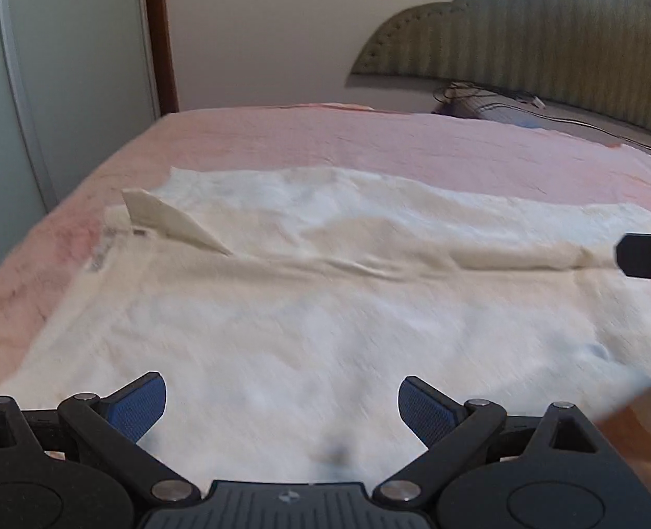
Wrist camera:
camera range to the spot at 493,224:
38.9cm
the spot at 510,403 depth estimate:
20.1cm
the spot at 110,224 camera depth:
33.4cm
